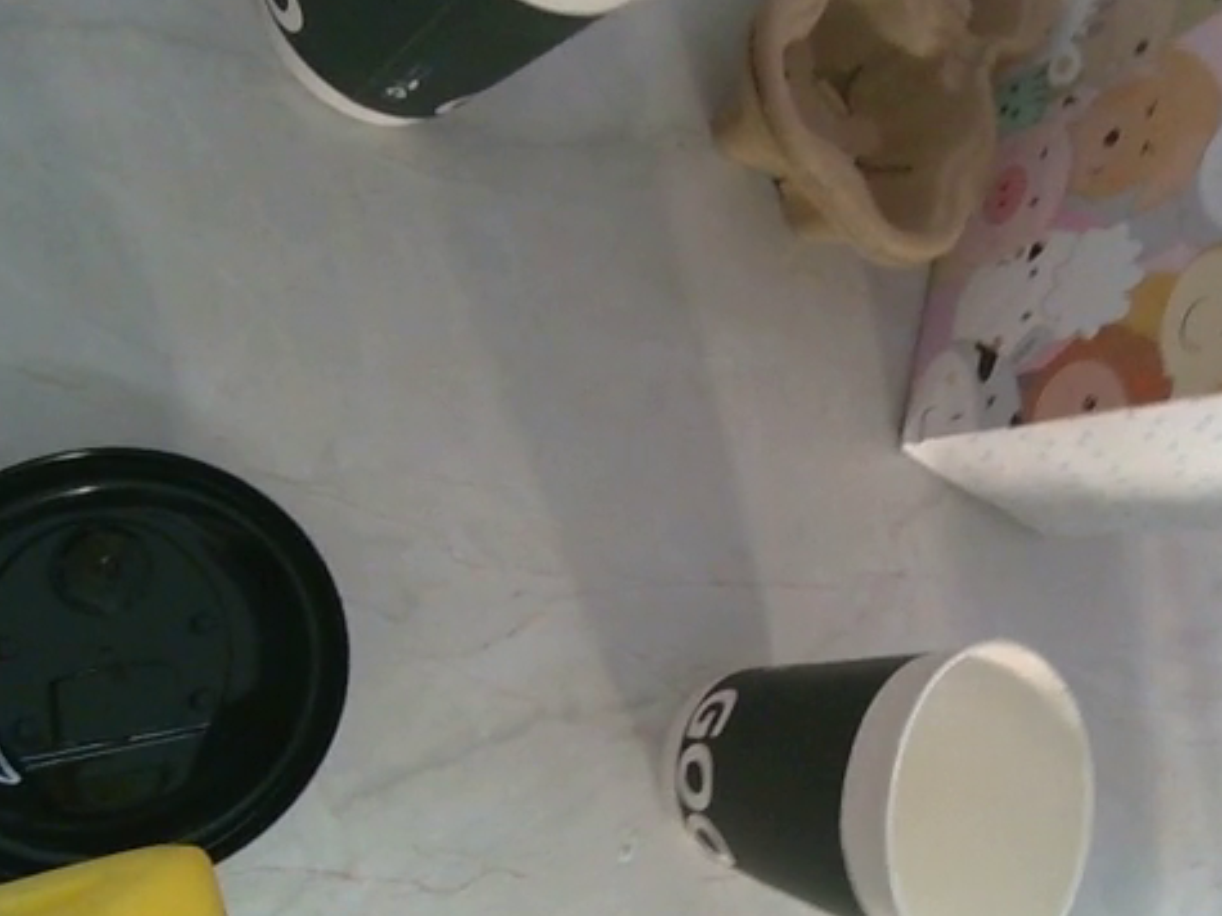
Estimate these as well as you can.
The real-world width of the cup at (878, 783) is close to 0.078 m.
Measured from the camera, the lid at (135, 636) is 0.220 m away.
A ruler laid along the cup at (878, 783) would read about 0.118 m.
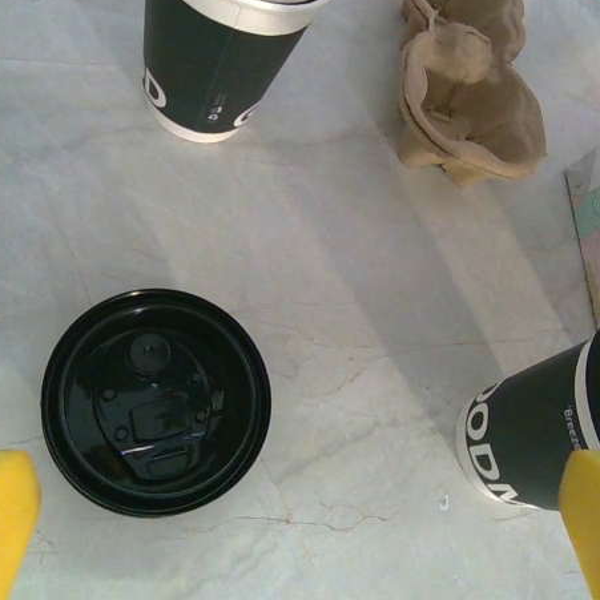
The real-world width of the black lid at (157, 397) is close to 0.089 m.
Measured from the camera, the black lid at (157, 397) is 0.221 m away.
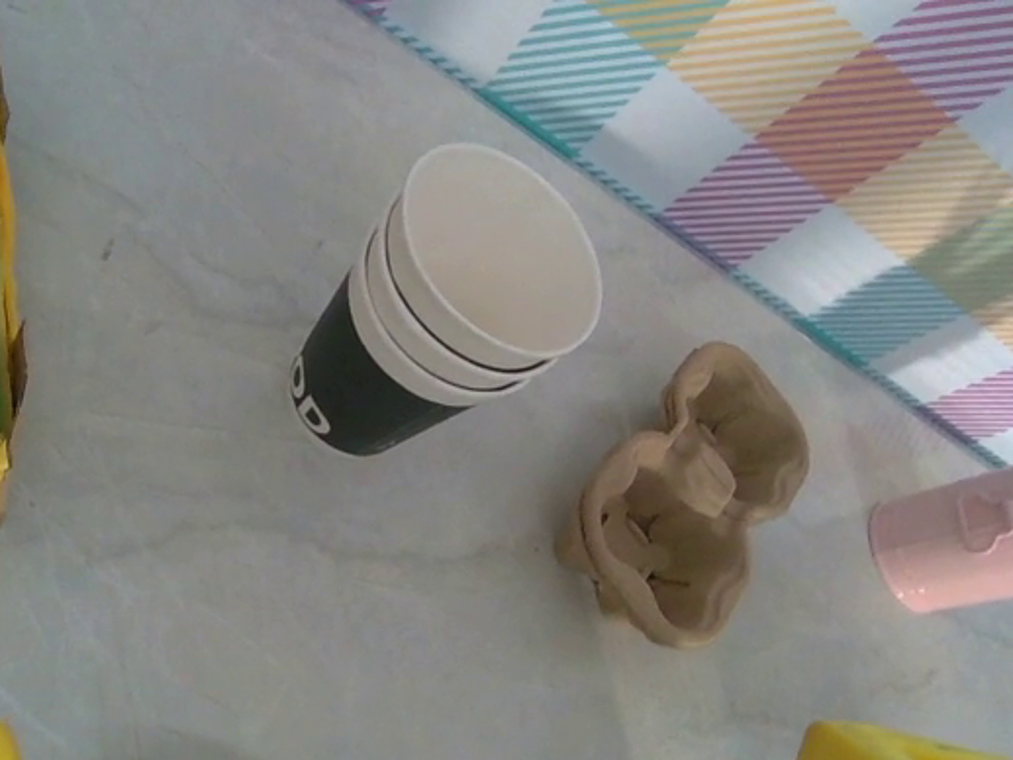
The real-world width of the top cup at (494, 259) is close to 0.085 m.
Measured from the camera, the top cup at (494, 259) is 0.297 m away.
